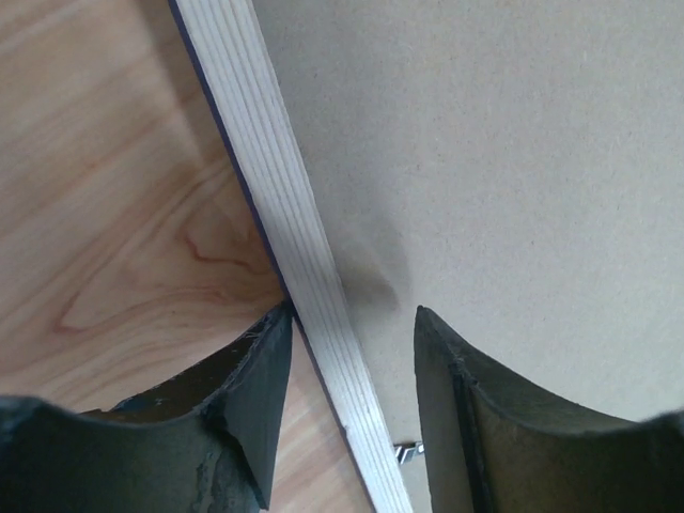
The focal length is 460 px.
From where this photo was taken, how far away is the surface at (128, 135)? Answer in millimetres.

It's roughly 115 millimetres from the lens.

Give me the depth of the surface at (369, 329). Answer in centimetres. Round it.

17 centimetres.

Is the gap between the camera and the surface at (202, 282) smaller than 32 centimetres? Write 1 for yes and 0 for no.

1

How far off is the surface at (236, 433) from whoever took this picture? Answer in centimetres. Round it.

That's 7 centimetres.

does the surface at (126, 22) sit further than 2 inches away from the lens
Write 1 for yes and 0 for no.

1

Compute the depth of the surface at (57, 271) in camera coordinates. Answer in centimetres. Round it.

Around 12 centimetres.

